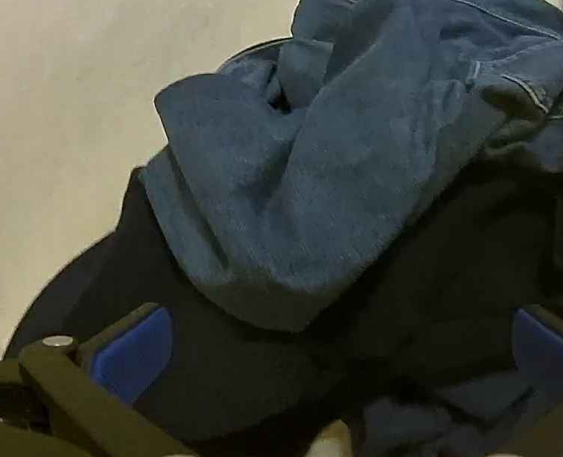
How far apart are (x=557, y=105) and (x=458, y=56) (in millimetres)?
87

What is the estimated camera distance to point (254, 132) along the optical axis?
404 millimetres

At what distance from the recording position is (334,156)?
1.227 ft

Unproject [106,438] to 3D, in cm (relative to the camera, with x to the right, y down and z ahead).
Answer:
(-2.5, 3.0, 7.2)

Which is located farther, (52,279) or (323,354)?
(52,279)

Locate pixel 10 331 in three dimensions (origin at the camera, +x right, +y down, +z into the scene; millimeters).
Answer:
(-276, 106, 507)

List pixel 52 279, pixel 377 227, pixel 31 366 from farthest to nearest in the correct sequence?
pixel 52 279 → pixel 377 227 → pixel 31 366

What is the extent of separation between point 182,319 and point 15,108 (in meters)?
0.260

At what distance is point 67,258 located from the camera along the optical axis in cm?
54.2

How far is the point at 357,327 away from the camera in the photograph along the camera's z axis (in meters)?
0.392

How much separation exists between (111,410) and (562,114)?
35.1cm

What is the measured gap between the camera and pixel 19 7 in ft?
1.492

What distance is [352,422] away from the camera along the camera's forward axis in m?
0.461

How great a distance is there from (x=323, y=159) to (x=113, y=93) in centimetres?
27.8

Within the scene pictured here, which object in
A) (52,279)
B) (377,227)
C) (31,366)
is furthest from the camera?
(52,279)

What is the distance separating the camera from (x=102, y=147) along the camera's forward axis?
1.793 feet

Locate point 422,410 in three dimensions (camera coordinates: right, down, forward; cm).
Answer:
(11.7, 15.8, 44.9)

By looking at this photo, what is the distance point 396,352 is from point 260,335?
10.3 cm

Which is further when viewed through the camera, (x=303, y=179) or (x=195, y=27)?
(x=195, y=27)

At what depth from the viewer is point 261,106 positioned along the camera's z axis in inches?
16.72

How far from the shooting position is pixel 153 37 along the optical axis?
1.839 feet
